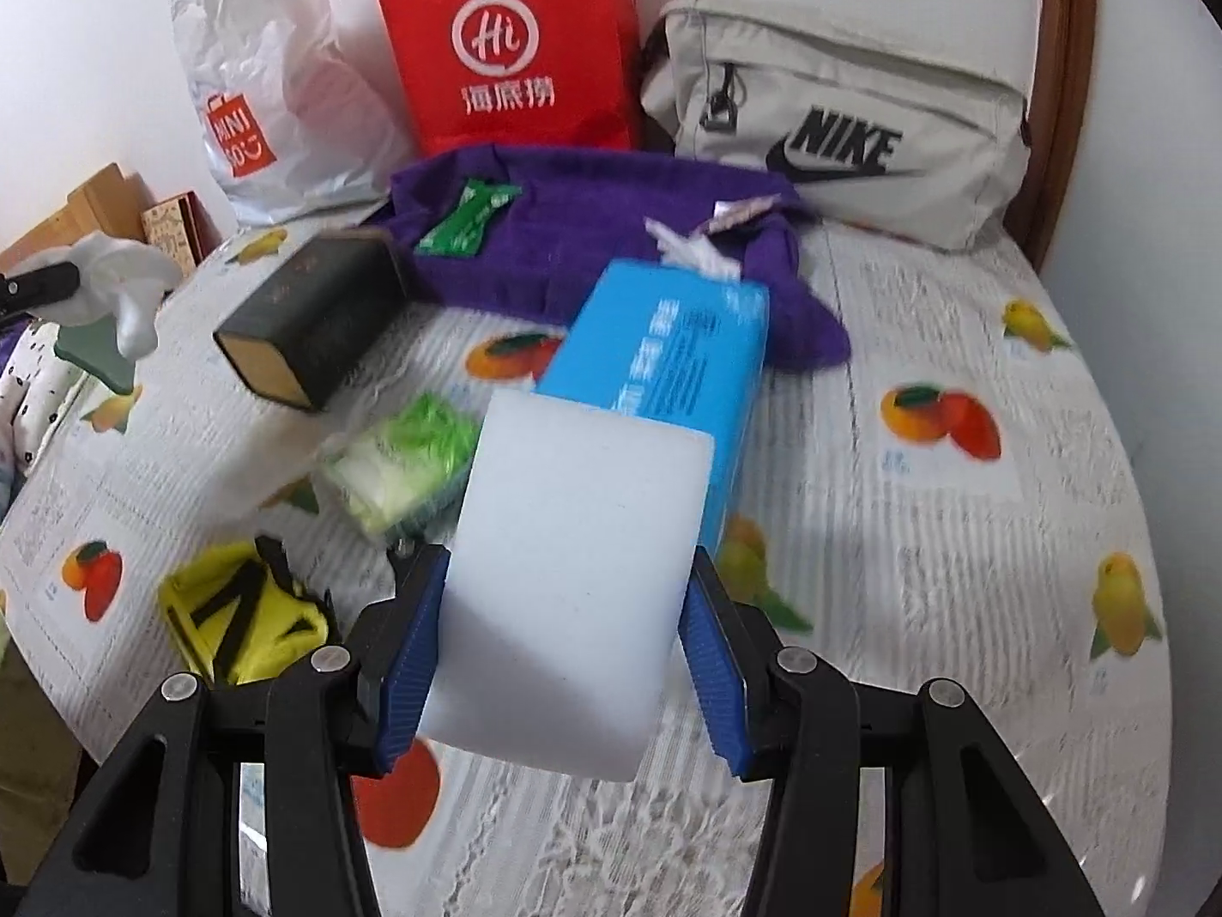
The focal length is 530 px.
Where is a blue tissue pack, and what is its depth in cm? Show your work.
Location: (665, 355)
Endpoints: (543, 376), (748, 421)
Span in pixels = sqrt((748 - 543)^2 + (421 - 376)^2) = 210 px
Real span ≈ 8.7 cm
Depth = focal length * real span / span in pixels = 530 * 8.7 / 210 = 22.0 cm
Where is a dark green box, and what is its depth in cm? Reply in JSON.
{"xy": [313, 324], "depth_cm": 28.7}
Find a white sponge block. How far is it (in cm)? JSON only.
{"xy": [571, 586], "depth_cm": 10.1}
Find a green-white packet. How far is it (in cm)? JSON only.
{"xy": [408, 470], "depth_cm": 23.9}
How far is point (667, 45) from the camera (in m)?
0.391
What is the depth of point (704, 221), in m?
0.393
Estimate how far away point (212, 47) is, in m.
0.334
